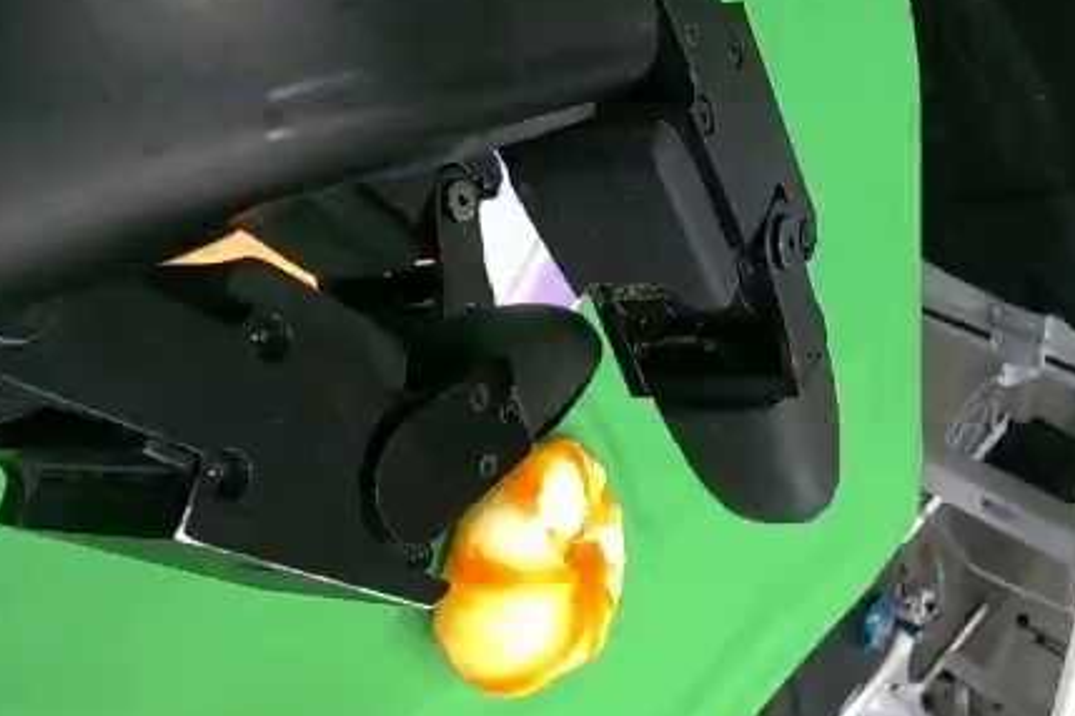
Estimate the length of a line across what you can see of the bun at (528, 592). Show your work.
Real span ≈ 10.5 cm
Edges: (503, 697), (567, 439)
Span in pixels = sqrt((567 - 503)^2 + (697 - 439)^2) = 266 px
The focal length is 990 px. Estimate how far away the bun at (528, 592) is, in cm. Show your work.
Depth = focal length * real span / span in pixels = 990 * 10.5 / 266 = 39.1 cm
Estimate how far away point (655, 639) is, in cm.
54.2
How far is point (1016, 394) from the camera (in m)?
2.874
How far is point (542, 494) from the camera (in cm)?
38.9
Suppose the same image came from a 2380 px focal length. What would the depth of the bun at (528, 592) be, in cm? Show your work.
Depth = focal length * real span / span in pixels = 2380 * 10.5 / 266 = 93.9 cm
